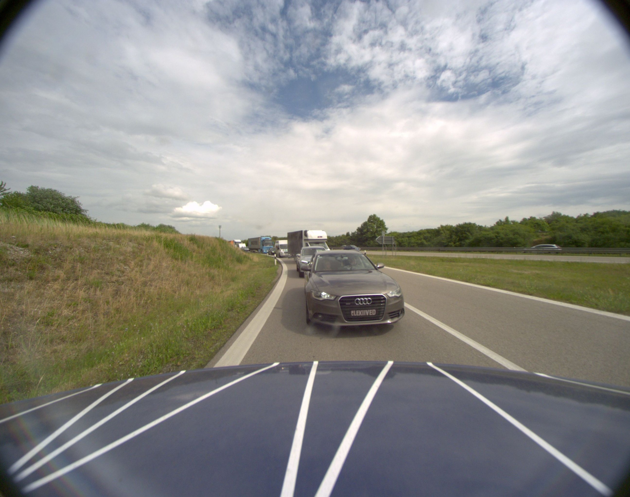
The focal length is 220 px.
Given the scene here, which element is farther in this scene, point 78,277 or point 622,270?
point 622,270

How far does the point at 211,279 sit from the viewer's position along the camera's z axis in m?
11.5

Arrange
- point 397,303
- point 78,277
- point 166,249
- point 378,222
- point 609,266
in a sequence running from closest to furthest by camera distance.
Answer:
point 397,303 → point 78,277 → point 166,249 → point 609,266 → point 378,222

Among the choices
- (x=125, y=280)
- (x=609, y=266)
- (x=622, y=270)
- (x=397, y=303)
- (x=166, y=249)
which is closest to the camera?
(x=397, y=303)

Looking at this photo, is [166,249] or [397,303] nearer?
[397,303]

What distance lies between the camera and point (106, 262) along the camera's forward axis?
25.7ft

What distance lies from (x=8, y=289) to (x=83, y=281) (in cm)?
147

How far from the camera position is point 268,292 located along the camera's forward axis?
8.68 m

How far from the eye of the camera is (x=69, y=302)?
5475 mm

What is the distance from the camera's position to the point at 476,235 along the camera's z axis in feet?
173

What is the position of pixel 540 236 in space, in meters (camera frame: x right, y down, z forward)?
(49.65, -3.17, 49.01)

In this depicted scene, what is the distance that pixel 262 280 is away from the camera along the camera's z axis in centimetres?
1152

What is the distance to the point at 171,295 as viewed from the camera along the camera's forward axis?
8.50 meters

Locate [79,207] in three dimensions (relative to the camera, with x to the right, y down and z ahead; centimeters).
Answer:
(-5524, -1002, 5156)

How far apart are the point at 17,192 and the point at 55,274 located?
2246 inches

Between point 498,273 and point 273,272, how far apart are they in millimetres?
14238

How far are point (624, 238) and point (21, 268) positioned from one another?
61724 mm

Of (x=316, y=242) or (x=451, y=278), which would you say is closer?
(x=451, y=278)

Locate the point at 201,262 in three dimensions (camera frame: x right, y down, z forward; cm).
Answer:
(-710, 74, 1375)

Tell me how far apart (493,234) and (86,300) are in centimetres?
5987

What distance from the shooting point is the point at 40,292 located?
5.31 metres

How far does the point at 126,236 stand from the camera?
1115cm

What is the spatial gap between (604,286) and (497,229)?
47180mm
